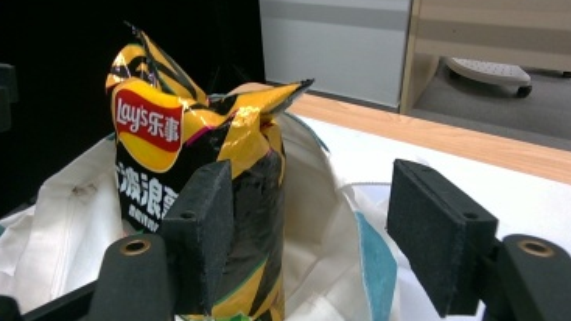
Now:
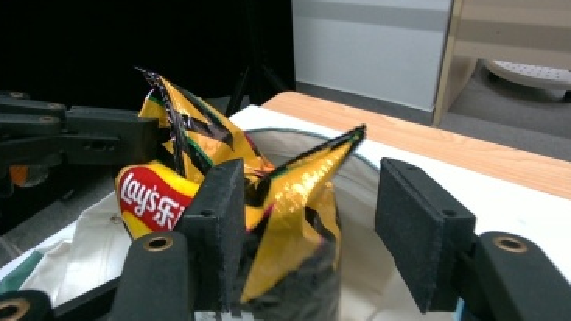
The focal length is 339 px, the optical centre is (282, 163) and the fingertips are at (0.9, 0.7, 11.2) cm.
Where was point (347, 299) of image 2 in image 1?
[289, 250]
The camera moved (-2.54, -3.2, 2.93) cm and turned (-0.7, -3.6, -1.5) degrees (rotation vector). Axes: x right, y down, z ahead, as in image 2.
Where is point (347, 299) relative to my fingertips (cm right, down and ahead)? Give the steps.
Same point in image 1: (289, 250)
Lens distortion: small
With the camera's turn undone = (289, 250) rotated by (0.7, 3.6, 1.5) degrees = (308, 246)
Shift in y = 246 - 299 = -53 px
Pixels from centre = 246 - 163 = 83 px
Depth = (focal length * move down - pixels from centre * move ahead) / shift = (339 * (-3.2) - 83 * 2.93) / (-53) = (-1084.8 - 243.19) / (-53) = -1327.99 / (-53) = 25.1 cm
Right of the camera = (x - centre x) * depth / focal length = (347 - 282) * 25.1 / 339 = 4.8 cm
Down from the camera = (y - centre y) * depth / focal length = (299 - 163) * 25.1 / 339 = 10.1 cm
Offset = (right, down, depth) - fingertips = (4.8, 10.1, 25.1) - (0.9, 0.7, 11.2) = (3.9, 9.4, 13.9) cm
Between the fingers? no
